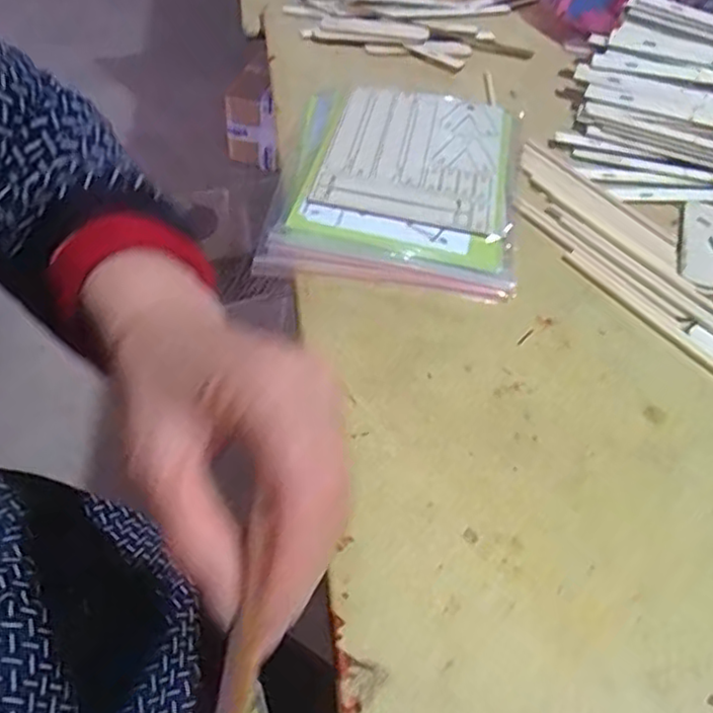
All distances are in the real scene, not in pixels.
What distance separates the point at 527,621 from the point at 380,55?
52.0 cm

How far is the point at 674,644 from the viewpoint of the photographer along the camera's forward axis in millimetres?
292

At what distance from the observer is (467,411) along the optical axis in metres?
0.369

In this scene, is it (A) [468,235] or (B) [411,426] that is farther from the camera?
(A) [468,235]

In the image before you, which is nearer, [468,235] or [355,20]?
[468,235]

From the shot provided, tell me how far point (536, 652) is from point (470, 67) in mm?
533

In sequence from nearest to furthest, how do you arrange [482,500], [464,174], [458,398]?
1. [482,500]
2. [458,398]
3. [464,174]

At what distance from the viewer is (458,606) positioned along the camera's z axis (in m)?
0.295

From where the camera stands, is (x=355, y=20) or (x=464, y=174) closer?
(x=464, y=174)

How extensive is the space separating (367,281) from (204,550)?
0.786 feet

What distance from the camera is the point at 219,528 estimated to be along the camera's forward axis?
8.64 inches

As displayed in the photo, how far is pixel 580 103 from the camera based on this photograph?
602 millimetres

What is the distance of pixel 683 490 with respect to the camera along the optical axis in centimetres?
34.6

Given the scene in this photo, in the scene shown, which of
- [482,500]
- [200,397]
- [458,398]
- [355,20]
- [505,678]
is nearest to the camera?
[200,397]

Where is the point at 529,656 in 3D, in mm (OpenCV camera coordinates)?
(71, 124, 284)

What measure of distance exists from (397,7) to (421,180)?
303mm

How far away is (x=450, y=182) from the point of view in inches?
19.68

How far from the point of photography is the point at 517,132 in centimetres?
55.9

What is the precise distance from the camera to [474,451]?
0.352m

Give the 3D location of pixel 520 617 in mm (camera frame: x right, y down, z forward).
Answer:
(70, 112, 296)

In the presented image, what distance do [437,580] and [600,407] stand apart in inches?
5.70

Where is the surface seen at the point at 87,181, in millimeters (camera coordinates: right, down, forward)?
(-127, -82, 324)

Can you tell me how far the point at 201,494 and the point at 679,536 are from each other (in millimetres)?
232
